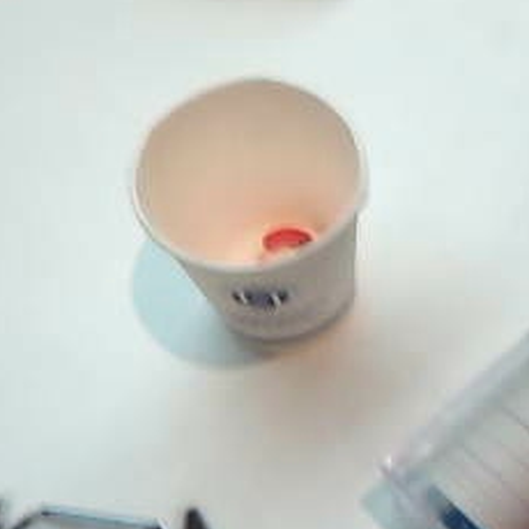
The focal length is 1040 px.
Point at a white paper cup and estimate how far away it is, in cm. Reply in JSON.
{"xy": [251, 201], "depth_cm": 37.3}
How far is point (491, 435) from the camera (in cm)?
30.4
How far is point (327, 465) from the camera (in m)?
0.35
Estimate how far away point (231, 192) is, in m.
0.37
